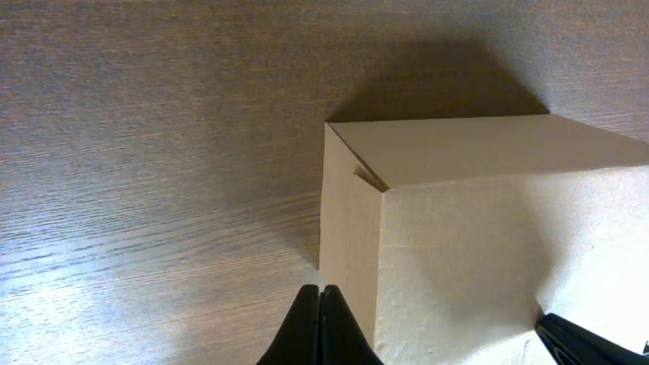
1. Between the surface at (270,324) and the surface at (150,307), which is further from where the shot was taken?
surface at (270,324)
2. Between the surface at (105,123) and the surface at (305,223), which is further from where the shot was taken?
surface at (305,223)
3. Between the surface at (415,202) and the surface at (317,139), which is further from where the shot was taken?
surface at (317,139)
4. Quick sanity check: the surface at (560,49) more than 58 cm out from the camera? Answer yes or no.
no
5. Tell me how far it is between the surface at (560,49) and the surface at (270,324). I need it in cm.
32.7
